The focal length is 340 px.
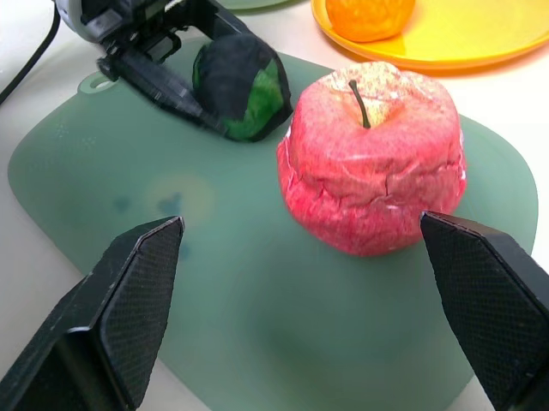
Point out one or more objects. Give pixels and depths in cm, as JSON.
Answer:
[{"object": "apple", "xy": [372, 172], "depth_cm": 11.3}]

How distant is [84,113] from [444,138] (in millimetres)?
247

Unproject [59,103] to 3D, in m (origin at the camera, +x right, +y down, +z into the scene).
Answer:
(-0.175, -0.085, 0.278)

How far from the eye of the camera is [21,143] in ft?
0.805

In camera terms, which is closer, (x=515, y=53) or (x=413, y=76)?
(x=413, y=76)

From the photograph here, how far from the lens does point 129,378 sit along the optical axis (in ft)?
0.208

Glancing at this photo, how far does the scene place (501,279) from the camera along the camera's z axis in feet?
0.215

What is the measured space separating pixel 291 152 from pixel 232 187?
0.205 feet

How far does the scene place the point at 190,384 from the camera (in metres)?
0.135

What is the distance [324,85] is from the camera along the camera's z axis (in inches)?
5.38

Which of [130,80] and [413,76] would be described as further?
[130,80]

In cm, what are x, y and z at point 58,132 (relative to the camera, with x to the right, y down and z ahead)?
(-15.4, -5.3, 24.4)

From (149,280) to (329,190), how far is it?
71 millimetres

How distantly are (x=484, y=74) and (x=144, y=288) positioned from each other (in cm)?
25.7

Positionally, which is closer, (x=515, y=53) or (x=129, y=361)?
(x=129, y=361)

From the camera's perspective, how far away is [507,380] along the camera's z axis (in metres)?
0.064

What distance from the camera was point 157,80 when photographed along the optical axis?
18.9 cm

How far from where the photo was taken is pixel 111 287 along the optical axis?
0.200 ft
